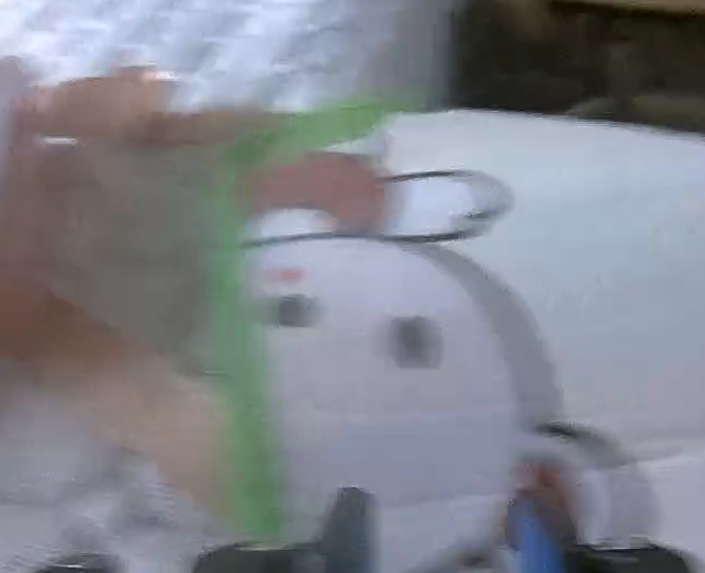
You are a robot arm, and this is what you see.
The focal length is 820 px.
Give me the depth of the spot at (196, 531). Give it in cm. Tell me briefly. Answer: Seen from the camera, the spot at (196, 531) lies at a depth of 24.9 cm.
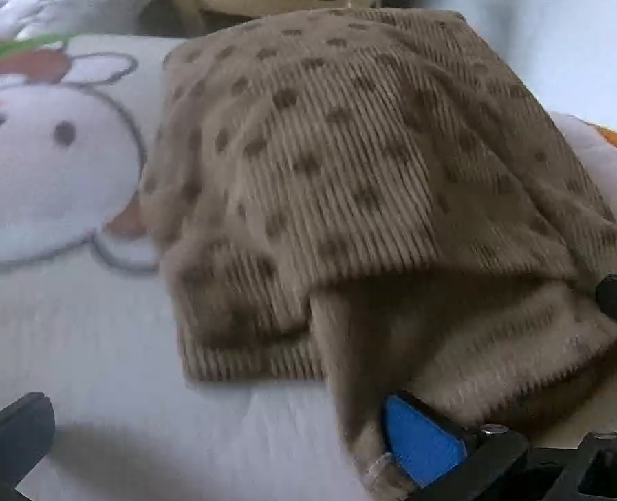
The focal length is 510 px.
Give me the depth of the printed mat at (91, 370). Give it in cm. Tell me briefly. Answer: Seen from the camera, the printed mat at (91, 370) lies at a depth of 15.5 cm.
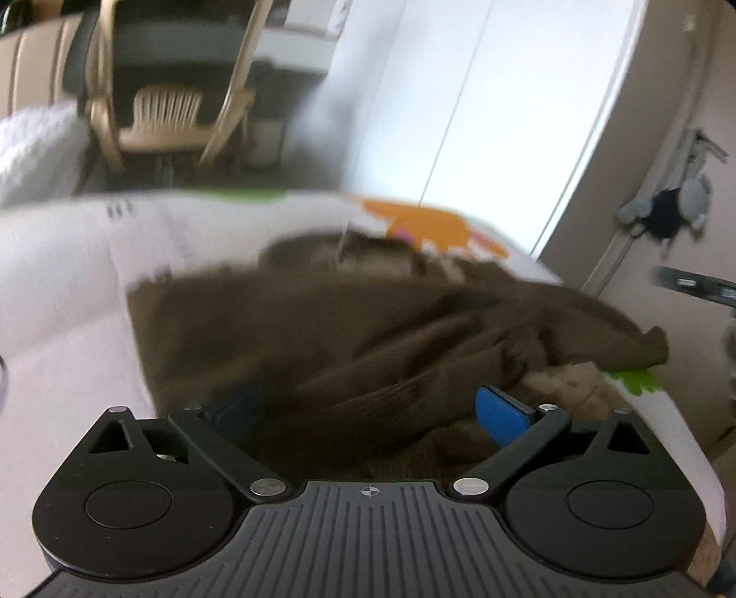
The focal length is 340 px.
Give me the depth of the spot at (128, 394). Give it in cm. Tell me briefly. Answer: Seen from the camera, the spot at (128, 394) lies at a depth of 15.0 cm.
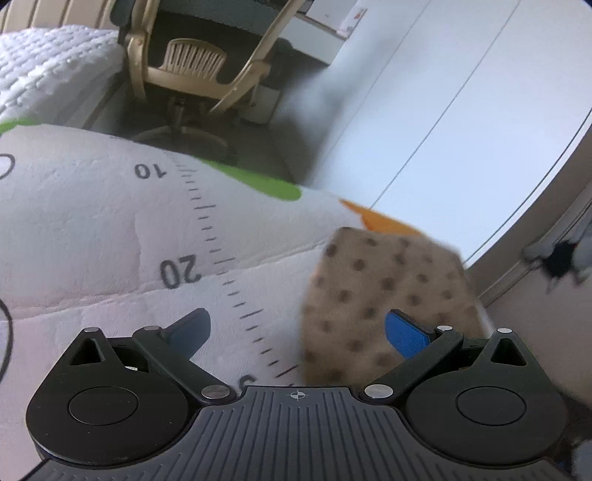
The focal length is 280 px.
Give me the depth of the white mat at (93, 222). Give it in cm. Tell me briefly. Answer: Seen from the camera, the white mat at (93, 222) lies at a depth of 15.9 cm.
